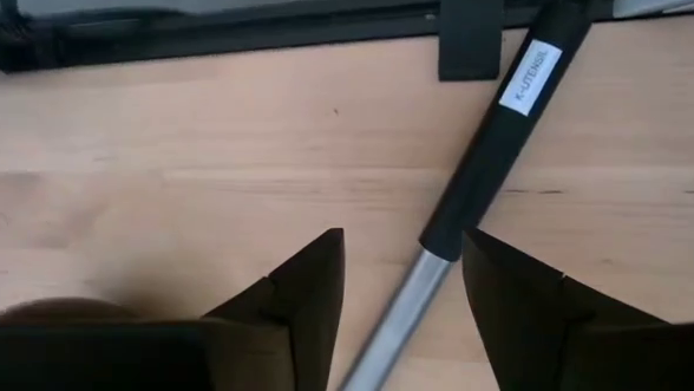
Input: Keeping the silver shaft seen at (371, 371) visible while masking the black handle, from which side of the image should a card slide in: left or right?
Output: right
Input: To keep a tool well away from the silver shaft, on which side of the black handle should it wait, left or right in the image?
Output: right
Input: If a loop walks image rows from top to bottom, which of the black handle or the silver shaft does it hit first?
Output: the black handle
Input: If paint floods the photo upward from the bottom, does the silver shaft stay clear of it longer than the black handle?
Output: no
